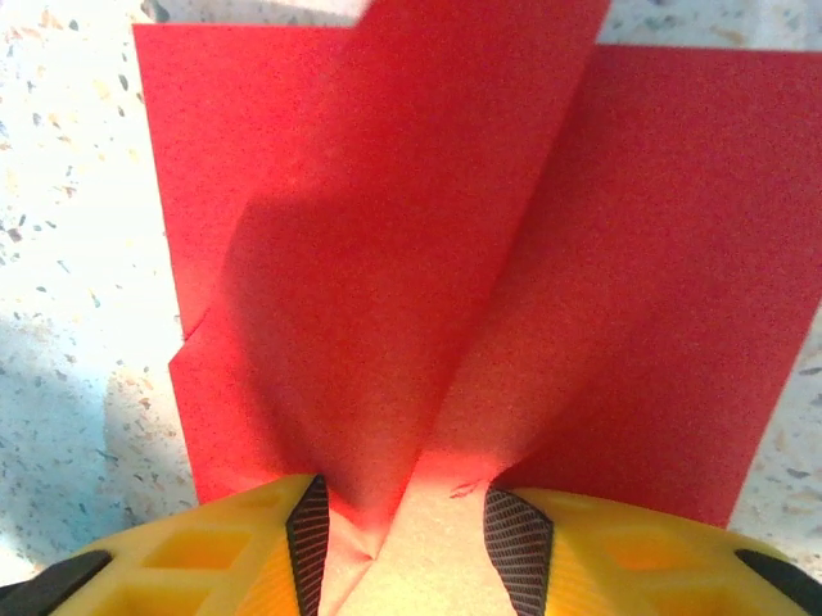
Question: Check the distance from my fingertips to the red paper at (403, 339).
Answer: It measures 1.3 inches.

